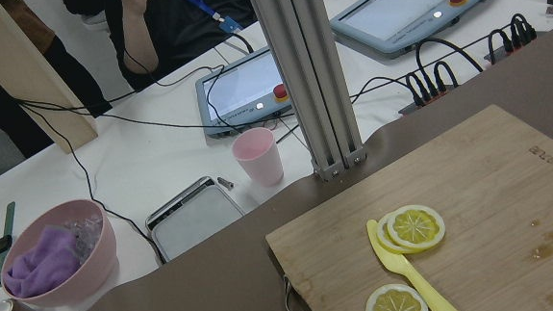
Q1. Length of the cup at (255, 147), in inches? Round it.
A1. Looks like 4 inches.

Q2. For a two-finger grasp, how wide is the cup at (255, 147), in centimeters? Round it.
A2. Roughly 7 centimeters.

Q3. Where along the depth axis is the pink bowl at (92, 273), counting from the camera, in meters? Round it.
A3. Roughly 0.69 meters.

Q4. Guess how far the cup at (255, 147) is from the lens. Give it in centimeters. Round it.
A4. 75 centimeters, roughly.

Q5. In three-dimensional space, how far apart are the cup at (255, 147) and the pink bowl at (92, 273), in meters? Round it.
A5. Somewhere around 0.33 meters.

